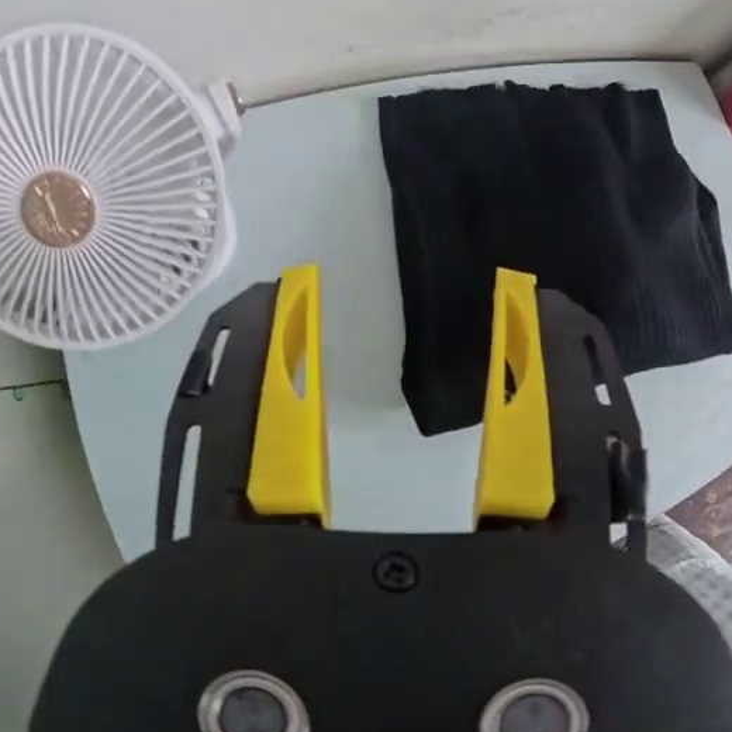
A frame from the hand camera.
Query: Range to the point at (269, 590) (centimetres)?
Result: Roughly 5.4 centimetres
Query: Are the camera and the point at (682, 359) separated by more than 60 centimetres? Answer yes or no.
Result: No
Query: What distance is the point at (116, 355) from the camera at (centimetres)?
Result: Roughly 36.7 centimetres
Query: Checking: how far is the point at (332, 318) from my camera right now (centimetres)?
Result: Roughly 37.1 centimetres
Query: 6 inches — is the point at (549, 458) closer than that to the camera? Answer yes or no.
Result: Yes
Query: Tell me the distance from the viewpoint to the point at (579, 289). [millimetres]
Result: Roughly 338 millimetres
